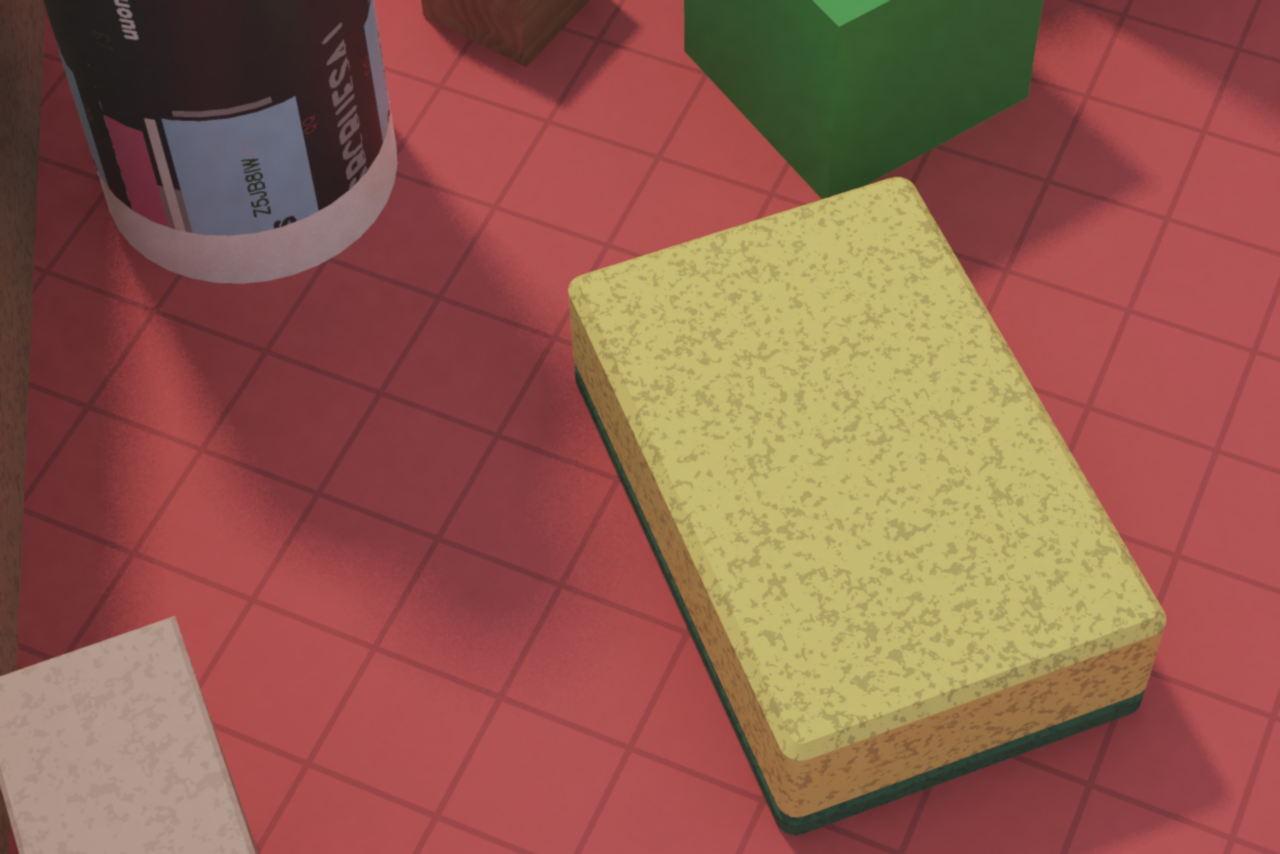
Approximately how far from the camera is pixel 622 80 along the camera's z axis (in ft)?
1.673

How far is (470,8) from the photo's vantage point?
509 mm

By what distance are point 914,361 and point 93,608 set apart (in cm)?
15.3

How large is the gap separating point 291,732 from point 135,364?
88mm

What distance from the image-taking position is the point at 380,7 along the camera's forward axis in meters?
0.523

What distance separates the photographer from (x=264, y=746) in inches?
16.69

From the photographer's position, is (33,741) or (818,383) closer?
(33,741)

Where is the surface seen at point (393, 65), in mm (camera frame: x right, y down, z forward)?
(-52, -76, 514)

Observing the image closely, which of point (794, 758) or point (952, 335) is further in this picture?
point (952, 335)

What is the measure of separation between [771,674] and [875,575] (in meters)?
0.026

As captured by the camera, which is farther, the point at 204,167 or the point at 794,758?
the point at 204,167

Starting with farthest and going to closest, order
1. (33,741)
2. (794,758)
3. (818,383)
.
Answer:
(818,383)
(794,758)
(33,741)

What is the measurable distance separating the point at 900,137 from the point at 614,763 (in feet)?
0.474

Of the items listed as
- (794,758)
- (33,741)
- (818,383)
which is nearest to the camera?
(33,741)

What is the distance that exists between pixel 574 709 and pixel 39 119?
17.8 cm

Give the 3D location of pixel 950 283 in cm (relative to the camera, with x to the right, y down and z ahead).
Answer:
(5.6, -2.6, 43.9)

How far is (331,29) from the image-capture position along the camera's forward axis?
44.2cm

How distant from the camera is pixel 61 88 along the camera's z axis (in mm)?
512

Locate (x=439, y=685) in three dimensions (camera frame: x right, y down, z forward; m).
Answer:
(-0.035, 0.045, 0.430)

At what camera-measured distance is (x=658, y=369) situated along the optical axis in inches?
16.92

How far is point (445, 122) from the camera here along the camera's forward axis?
19.86 inches

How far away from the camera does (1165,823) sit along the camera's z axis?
0.412 meters

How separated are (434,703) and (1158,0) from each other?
0.726 feet
